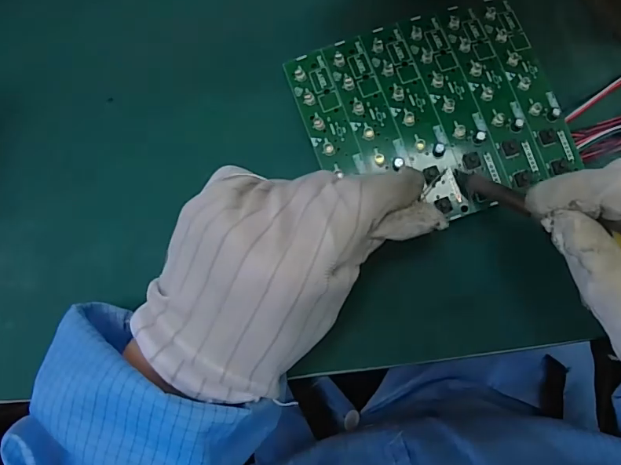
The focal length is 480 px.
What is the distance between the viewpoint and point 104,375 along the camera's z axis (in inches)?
7.29

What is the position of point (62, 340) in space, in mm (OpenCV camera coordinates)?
(-121, 46, 204)

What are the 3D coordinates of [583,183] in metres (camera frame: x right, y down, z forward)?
(0.103, -0.023, 0.164)

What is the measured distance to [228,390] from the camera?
0.652 ft

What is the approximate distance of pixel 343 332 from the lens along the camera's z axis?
28.4 centimetres

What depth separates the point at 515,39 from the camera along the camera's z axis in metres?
0.25

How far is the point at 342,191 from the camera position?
183mm

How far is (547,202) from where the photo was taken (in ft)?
0.57

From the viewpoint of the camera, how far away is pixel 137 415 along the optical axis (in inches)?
7.19

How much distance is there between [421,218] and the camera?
0.662 ft

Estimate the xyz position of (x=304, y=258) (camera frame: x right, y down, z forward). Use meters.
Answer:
(-0.002, 0.009, 0.172)

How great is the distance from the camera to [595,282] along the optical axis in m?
0.15
